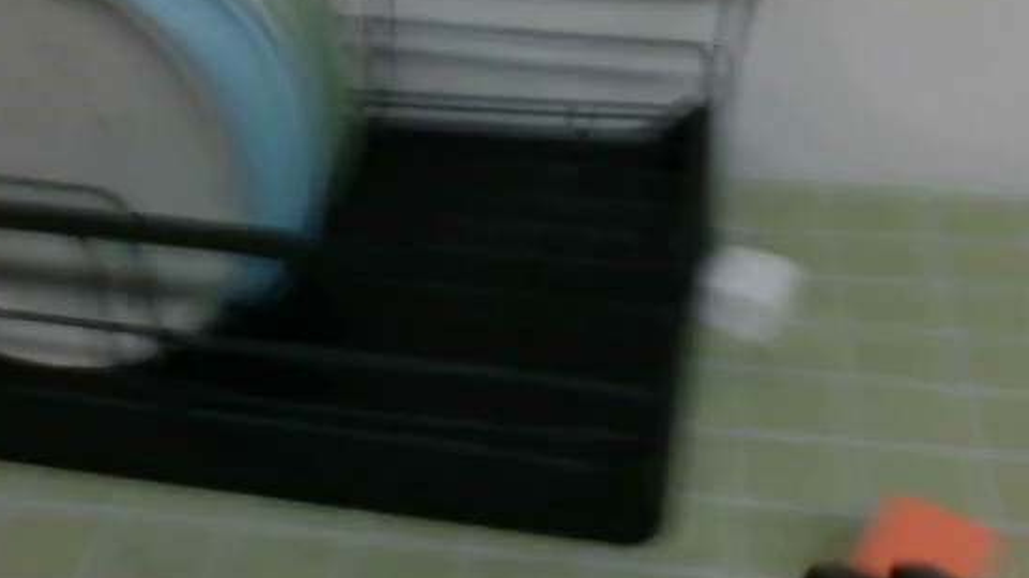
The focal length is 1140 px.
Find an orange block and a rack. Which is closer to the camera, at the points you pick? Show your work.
Orange block: pixel (926, 533), depth ≈ 40.3 cm
Rack: pixel (522, 374), depth ≈ 48.9 cm
Comparison: 40.3 < 48.9
Closer: orange block
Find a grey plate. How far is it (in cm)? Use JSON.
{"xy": [14, 132], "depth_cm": 48.6}
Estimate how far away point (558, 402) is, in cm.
46.7
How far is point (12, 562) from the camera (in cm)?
42.5
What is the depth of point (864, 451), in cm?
46.7
